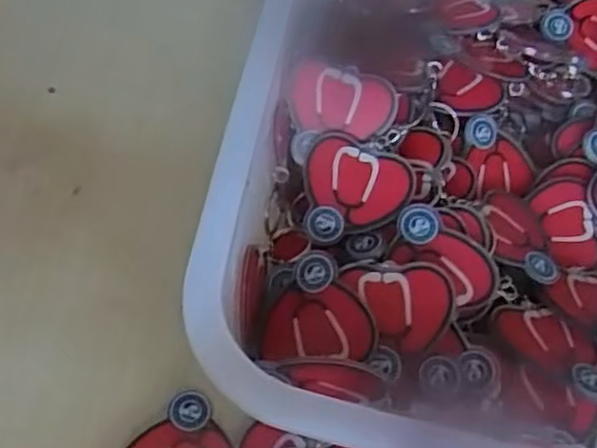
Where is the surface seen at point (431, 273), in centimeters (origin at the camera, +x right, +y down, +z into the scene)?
(5.8, 2.1, 31.5)

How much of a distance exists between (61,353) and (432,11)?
281 mm

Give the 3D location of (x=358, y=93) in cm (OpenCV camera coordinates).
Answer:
(2.9, -6.3, 34.6)

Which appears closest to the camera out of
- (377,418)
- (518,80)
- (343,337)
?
(377,418)

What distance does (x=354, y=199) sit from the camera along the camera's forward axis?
13.43 inches

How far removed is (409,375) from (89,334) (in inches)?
5.54

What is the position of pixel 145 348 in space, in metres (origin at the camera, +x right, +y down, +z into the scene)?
(-0.068, 0.055, 0.323)

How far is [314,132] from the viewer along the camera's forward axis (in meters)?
0.352

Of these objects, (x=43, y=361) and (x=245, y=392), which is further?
(x=43, y=361)

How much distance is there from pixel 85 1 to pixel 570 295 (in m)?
0.319

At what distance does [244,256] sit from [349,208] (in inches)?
2.60

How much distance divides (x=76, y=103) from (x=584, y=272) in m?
0.282

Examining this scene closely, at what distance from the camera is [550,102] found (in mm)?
416

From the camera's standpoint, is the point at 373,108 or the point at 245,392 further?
the point at 373,108

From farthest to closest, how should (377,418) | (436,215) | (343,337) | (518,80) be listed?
1. (518,80)
2. (436,215)
3. (343,337)
4. (377,418)

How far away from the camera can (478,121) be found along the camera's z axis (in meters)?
0.391

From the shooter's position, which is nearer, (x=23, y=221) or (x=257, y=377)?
(x=257, y=377)

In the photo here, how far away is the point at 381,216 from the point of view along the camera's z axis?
338 mm

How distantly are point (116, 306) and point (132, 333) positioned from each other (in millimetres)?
15

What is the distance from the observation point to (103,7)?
0.427 meters

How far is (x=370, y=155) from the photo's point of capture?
13.60 inches

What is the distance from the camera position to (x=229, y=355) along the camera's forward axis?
0.805 ft

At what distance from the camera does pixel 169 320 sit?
12.92 inches
